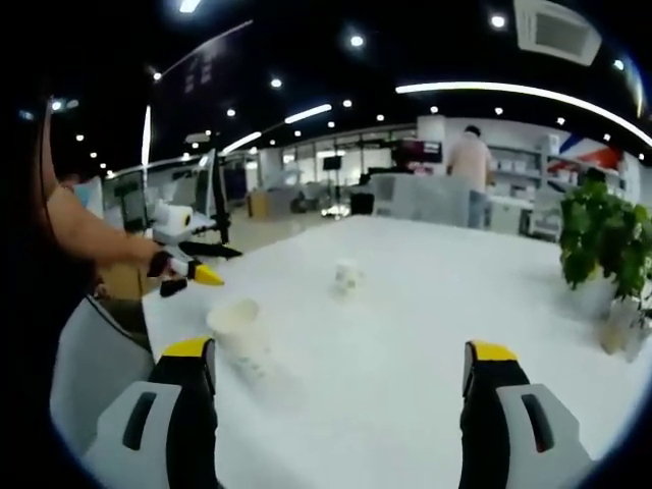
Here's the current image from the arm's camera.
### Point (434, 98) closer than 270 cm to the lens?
nope

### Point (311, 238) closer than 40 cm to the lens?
nope

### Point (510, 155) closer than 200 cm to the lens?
nope

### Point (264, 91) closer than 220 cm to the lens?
nope

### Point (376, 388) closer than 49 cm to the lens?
yep

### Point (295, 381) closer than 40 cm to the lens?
yep

